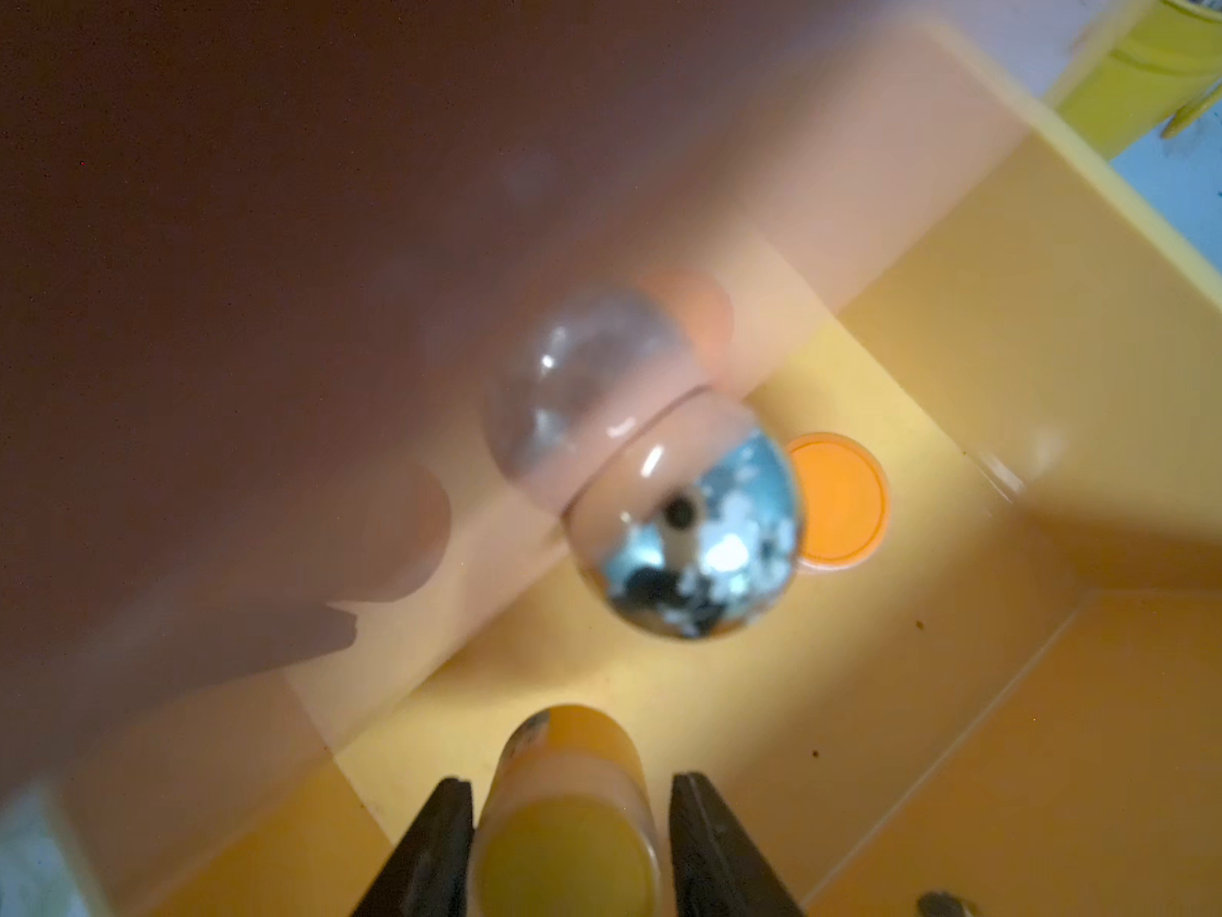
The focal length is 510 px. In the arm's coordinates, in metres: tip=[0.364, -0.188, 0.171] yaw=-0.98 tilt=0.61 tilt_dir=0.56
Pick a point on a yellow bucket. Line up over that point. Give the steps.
Yellow bucket: pixel (1187, 52)
Where the gripper would land: (572, 782)
Gap right in the picture ≈ 0.209 m
Gap up in the picture ≈ 0.197 m
Picture right, in the arm's axes = (cos(yaw), sin(yaw)) = (cos(-0.98), sin(-0.98)) = (0.557, -0.830)
Picture up, in the arm's axes = (-sin(yaw), cos(yaw)) = (0.830, 0.557)
Move = gap right · picture right + gap up · picture up = 0.209 · (0.557, -0.830) + 0.197 · (0.830, 0.557) = (0.280, -0.064) m
Target = tip + move = (0.364, -0.188) + (0.280, -0.064) = (0.644, -0.252) m
Length of the move = √(0.280² + (-0.064)²) = 0.287 m
Lined up before the move (within 0.02 m)? 0.287 ≥ 0.02, so no
